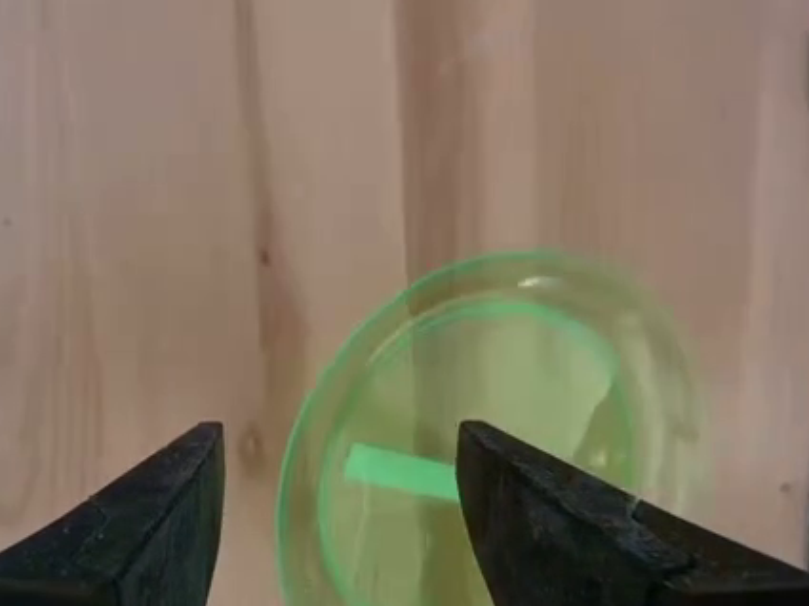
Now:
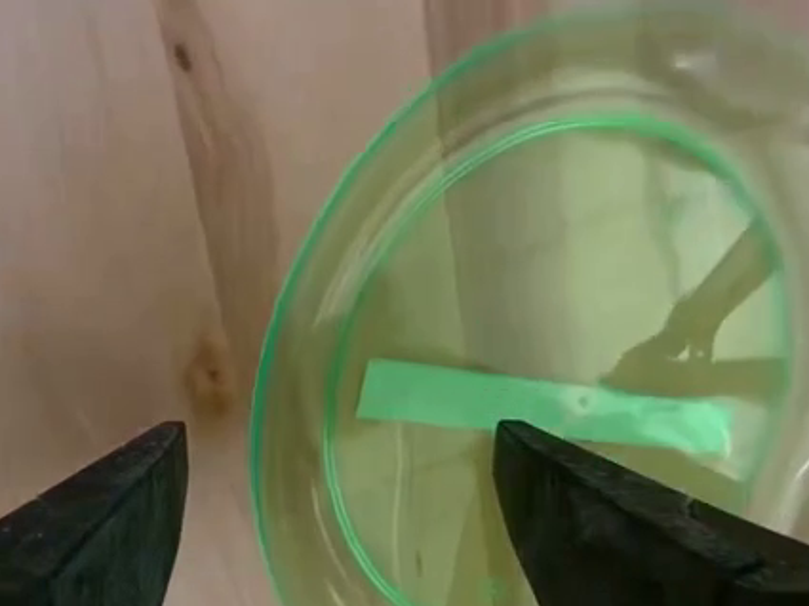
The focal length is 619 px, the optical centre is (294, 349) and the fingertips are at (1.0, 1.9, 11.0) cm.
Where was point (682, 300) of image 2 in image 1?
[561, 425]
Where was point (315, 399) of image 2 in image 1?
[317, 462]
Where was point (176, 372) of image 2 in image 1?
[234, 440]
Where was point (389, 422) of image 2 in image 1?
[361, 483]
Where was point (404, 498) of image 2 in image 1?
[366, 532]
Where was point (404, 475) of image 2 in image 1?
[367, 517]
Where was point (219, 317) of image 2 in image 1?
[266, 408]
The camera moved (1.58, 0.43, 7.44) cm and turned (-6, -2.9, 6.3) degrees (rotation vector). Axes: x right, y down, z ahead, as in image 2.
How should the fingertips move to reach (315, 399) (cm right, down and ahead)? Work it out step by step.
In image 1: (317, 462)
Lens distortion: small
With the camera's turn undone = (317, 462) rotated by (6, 2.9, -6.3) degrees = (357, 392)
Shift in x = 357 - 315 = 42 px
Pixels from centre = 357 - 294 = 63 px
Depth = (focal length · move right - pixels from centre · move ahead) / shift = (619 · 1.58 - 63 · 7.44) / 42 = (978.02 - 468.72) / 42 = 509.3 / 42 = 12.1 cm
Right of the camera = (x - centre x) · depth / focal length = (315 - 294) · 12.1 / 619 = 0.4 cm
Down from the camera = (y - centre y) · depth / focal length = (399 - 349) · 12.1 / 619 = 1.0 cm
From the fingertips = (right, down, depth) - fingertips = (0.4, 1.0, 12.1) - (1.0, 1.9, 11.0) = (-0.6, -0.9, 1.1) cm
Would closing now pinch that exact spot? maybe
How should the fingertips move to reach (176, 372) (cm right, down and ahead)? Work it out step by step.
In image 1: (234, 440)
Lens distortion: small
With the camera's turn undone = (234, 440) rotated by (6, 2.9, -6.3) degrees = (273, 379)
Shift in x = 273 - 176 = 97 px
Pixels from centre = 273 - 294 = -21 px
Depth = (focal length · move right - pixels from centre · move ahead) / shift = (619 · 1.58 - (-21) · 7.44) / 97 = (978.02 - (-156.24)) / 97 = 1134.26 / 97 = 11.7 cm
Right of the camera = (x - centre x) · depth / focal length = (176 - 294) · 11.7 / 619 = -2.2 cm
Down from the camera = (y - centre y) · depth / focal length = (372 - 349) · 11.7 / 619 = 0.4 cm
From the fingertips = (right, down, depth) - fingertips = (-2.2, 0.4, 11.7) - (1.0, 1.9, 11.0) = (-3.2, -1.5, 0.7) cm
Would closing now pinch that exact spot? maybe
